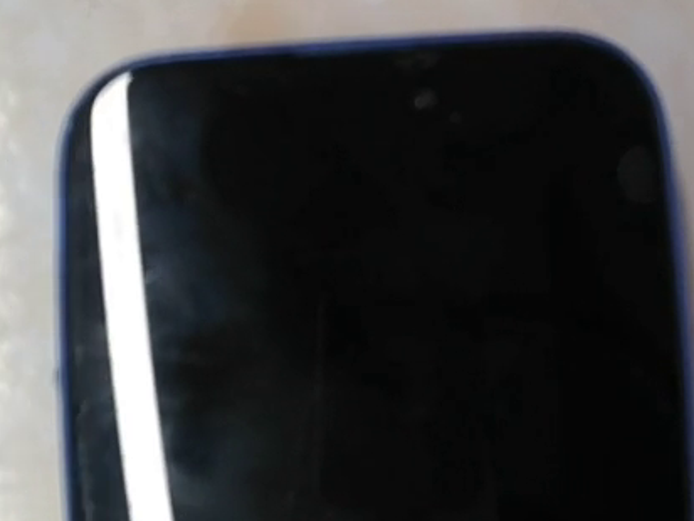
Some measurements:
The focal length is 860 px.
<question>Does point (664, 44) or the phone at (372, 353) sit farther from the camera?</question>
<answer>point (664, 44)</answer>
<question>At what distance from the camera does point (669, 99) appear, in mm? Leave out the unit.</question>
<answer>118</answer>
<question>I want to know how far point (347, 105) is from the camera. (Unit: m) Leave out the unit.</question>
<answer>0.095</answer>
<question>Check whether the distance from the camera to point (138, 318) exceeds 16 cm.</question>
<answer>No.</answer>
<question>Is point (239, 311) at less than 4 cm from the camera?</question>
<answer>No.</answer>
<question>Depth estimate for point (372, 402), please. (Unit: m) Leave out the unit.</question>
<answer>0.093</answer>
